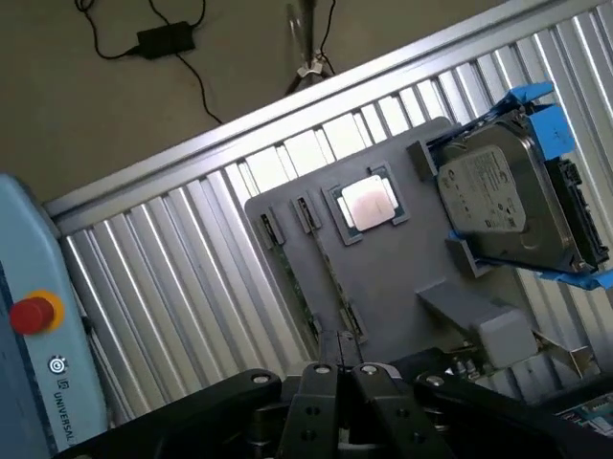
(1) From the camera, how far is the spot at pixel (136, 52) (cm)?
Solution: About 117.0 cm
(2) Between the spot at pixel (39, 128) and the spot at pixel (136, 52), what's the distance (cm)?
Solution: About 39.5 cm
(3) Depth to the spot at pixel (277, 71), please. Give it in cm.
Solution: About 116.5 cm
